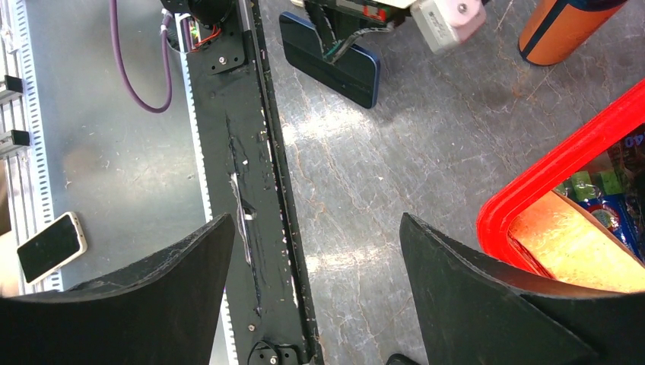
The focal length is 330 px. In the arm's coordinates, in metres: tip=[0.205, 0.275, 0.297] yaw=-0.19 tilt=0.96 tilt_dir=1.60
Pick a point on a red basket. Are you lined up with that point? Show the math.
Red basket: at (619, 119)
Going straight down, the gripper lands at: (385, 205)
Offset right in the picture ≈ 0.134 m
Offset up in the picture ≈ 0.045 m
Picture right, in the arm's axes = (cos(yaw), sin(yaw)) = (cos(-0.19), sin(-0.19)) = (0.982, -0.189)
Picture up, in the arm's axes = (-sin(yaw), cos(yaw)) = (0.189, 0.982)
Move = offset right * picture right + offset up * picture up = 0.134 * (0.982, -0.189) + 0.045 * (0.189, 0.982) = (0.140, 0.019) m
New position = tip + move = (0.205, 0.275) + (0.140, 0.019) = (0.345, 0.294) m
Length of the move = sqrt(0.140^2 + 0.019^2) = 0.141 m
Lined up (within 0.02 m)? 0.141 >= 0.02, so no
